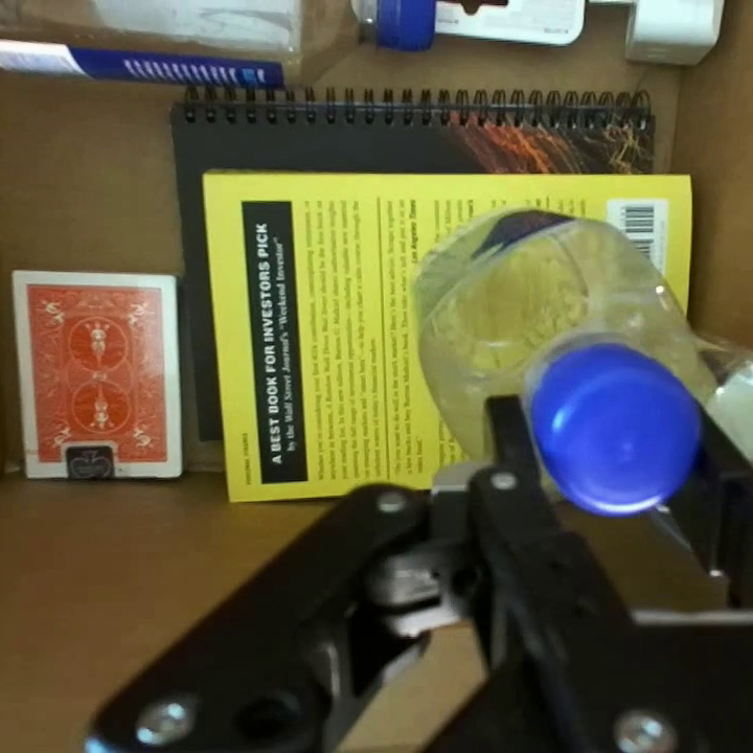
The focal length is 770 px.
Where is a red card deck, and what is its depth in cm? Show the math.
Pixel: (97, 374)
Endpoints: (93, 273), (102, 478)
Span in pixels = √((102 − 93)² + (478 − 273)²) = 205 px
Physical span ≈ 9.1 cm
Depth = focal length × physical span / span in pixels = 770 × 9.1 / 205 = 34.2 cm
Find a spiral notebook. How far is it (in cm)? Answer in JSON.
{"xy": [373, 141], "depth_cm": 34.1}
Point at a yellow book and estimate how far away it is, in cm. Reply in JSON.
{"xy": [341, 419], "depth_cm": 33.3}
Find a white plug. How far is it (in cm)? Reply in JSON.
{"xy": [674, 30], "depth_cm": 31.3}
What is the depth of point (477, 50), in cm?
34.4
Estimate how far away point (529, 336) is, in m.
0.20
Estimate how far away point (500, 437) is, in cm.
15.0
